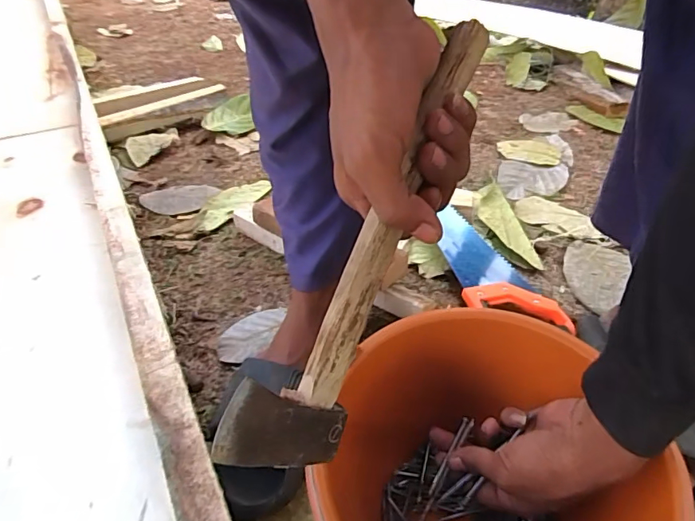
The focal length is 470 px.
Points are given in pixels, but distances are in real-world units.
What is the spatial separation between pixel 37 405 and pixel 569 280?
2.268 feet

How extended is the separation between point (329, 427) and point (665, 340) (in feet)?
0.610

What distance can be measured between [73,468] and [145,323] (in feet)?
0.505

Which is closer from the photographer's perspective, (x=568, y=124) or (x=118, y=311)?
(x=118, y=311)

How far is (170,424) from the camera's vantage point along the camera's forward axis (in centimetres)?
44.2

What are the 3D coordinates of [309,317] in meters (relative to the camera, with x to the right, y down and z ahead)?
(-0.041, 0.063, 0.522)

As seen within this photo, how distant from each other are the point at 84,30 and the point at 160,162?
3.458 ft

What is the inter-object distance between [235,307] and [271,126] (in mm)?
320

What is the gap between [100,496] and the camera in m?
0.448

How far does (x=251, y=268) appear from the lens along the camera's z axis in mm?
727

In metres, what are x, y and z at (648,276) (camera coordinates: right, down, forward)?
(0.164, 0.008, 0.251)

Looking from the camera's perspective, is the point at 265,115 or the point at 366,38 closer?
the point at 366,38

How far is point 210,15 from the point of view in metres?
1.830

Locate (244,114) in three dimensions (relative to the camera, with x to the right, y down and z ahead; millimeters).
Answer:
(-239, -340, 1110)

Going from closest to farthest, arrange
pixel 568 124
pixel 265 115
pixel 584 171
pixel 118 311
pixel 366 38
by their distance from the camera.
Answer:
pixel 366 38
pixel 265 115
pixel 118 311
pixel 584 171
pixel 568 124

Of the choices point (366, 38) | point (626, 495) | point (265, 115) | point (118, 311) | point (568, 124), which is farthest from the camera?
point (568, 124)

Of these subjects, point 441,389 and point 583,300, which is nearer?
point 441,389

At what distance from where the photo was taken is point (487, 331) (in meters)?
0.443

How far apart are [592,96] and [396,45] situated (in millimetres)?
1141

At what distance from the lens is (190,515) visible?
0.382 m

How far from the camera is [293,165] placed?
17.41 inches

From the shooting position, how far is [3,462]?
477 mm

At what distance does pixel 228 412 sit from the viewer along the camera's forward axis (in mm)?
226
